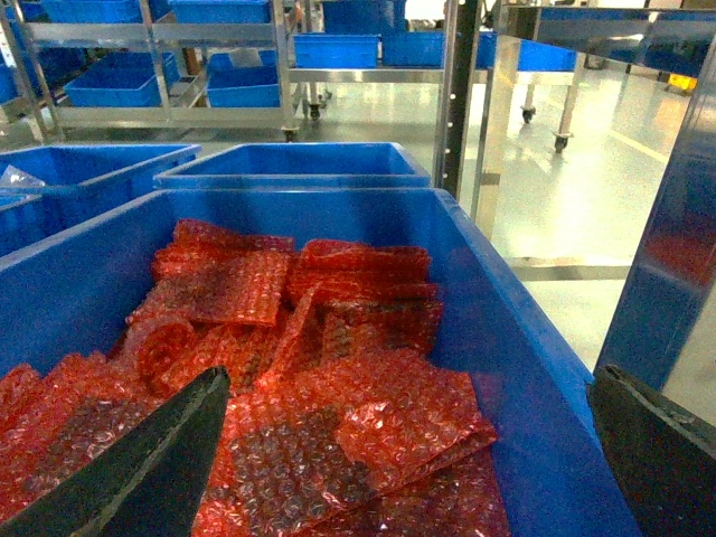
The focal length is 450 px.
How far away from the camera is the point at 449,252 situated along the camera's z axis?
41.1 cm

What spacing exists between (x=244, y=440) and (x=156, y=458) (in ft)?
0.64

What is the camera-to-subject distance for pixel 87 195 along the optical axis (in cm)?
56.7

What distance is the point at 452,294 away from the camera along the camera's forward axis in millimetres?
393

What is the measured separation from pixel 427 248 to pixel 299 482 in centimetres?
34.2

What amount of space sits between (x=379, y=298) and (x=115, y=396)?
0.814ft

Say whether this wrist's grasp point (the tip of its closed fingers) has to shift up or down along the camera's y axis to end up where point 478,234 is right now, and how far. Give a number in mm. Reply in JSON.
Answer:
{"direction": "up", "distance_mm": 59}

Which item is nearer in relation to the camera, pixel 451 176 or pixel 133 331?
pixel 133 331

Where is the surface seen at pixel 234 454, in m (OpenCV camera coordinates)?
(-0.071, 0.096, 0.244)

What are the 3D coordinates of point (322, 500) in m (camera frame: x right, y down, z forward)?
(-0.021, 0.108, 0.219)

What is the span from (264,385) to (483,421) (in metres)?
0.14

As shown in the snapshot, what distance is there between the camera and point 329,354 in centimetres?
36.5

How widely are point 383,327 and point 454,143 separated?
1.592ft

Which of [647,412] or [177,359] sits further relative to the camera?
[177,359]

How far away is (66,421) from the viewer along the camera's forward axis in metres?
0.25

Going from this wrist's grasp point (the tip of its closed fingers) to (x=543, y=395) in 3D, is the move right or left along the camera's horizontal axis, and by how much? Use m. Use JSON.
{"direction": "right", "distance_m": 0.068}

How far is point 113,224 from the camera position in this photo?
0.42 metres

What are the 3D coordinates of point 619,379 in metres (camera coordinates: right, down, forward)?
(0.052, 0.021, 0.092)

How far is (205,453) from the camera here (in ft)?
0.29

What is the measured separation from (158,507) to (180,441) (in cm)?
1.0

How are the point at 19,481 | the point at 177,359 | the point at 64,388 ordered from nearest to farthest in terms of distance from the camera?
the point at 19,481 → the point at 64,388 → the point at 177,359

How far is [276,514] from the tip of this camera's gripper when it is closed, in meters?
0.15

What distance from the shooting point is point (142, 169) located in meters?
0.71

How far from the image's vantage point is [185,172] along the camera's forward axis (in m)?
0.62

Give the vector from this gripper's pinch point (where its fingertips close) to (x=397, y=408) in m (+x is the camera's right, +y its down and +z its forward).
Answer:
(0.010, 0.054, 0.164)

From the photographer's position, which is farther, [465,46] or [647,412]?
[465,46]

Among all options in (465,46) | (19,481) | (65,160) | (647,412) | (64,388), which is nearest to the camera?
(647,412)
